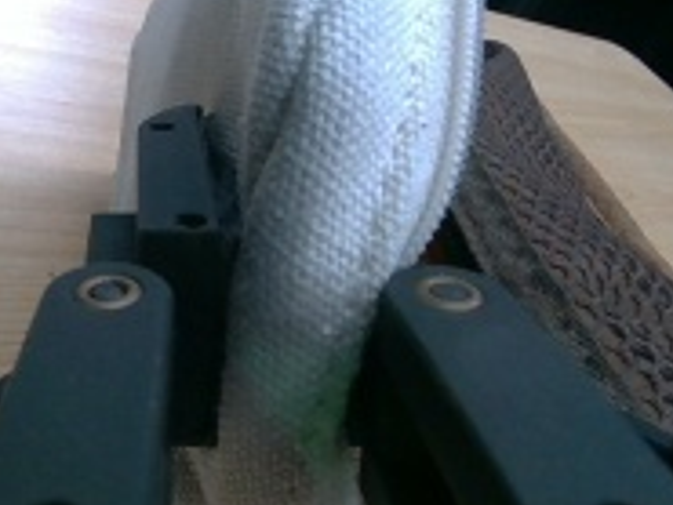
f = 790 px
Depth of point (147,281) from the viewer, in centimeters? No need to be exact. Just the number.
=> 8
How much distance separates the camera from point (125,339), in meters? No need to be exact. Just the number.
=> 0.07
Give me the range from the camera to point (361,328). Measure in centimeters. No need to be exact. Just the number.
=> 9
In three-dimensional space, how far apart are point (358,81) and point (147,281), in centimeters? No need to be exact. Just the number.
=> 3
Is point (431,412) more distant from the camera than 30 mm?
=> yep
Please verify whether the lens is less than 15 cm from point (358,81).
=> yep
